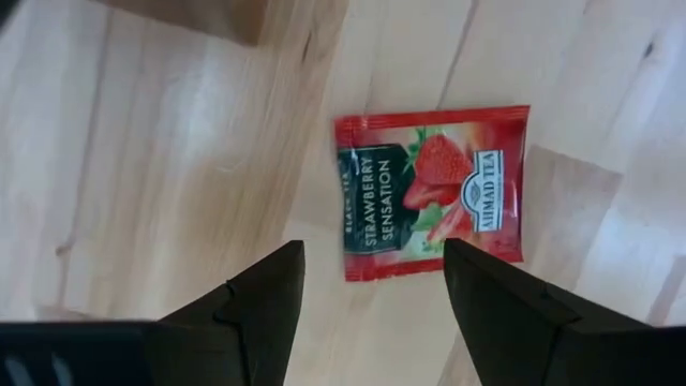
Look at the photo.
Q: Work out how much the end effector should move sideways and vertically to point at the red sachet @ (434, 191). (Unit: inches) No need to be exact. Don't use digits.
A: Right one inch / up zero inches.
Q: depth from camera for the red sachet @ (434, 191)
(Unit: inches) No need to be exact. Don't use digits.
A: Five inches.
